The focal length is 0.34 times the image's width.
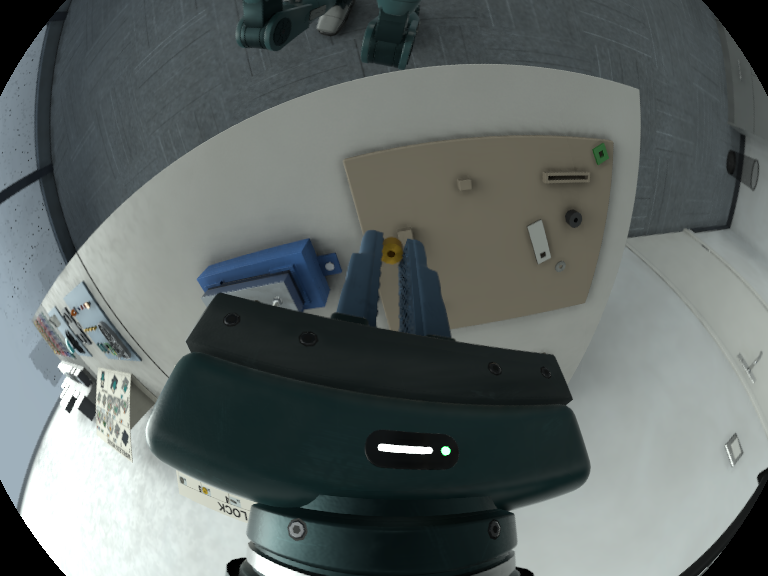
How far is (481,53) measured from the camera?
0.617m

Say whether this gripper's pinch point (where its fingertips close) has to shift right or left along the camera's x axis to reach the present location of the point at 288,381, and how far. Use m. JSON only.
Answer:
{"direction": "left", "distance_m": 0.024}

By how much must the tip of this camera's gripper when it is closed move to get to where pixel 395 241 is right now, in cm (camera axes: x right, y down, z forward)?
(0.2, -0.4, -0.6)

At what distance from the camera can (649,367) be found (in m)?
0.467

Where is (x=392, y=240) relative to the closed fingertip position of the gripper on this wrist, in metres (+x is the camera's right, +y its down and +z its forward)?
(0.001, -0.004, -0.005)

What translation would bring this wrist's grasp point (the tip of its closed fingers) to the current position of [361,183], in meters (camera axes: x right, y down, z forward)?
(-0.024, -0.068, 0.062)

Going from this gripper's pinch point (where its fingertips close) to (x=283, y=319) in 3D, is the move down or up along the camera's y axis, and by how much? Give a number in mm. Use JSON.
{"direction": "down", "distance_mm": 31}

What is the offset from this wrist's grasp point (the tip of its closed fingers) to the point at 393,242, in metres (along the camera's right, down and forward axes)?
(0.001, -0.003, -0.007)

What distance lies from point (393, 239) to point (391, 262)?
1.3cm

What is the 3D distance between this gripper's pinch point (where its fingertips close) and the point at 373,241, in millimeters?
22

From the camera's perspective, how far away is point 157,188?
210 millimetres

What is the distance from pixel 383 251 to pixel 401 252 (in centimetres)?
1.0

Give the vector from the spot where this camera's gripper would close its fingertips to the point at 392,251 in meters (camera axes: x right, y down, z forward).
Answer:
(0.001, 0.001, 0.003)

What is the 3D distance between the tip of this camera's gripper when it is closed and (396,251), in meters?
0.007

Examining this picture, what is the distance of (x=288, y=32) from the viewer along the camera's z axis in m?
0.353

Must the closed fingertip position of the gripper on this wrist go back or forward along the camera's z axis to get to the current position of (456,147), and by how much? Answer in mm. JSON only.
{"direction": "forward", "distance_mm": 39}

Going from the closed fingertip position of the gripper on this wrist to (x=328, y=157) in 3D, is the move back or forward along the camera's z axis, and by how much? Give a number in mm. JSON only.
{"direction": "forward", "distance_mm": 55}

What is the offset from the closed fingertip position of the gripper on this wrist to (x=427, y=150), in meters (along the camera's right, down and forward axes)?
(0.032, -0.092, 0.042)

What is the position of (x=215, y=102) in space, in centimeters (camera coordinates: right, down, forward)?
(-69.8, -76.8, 71.3)
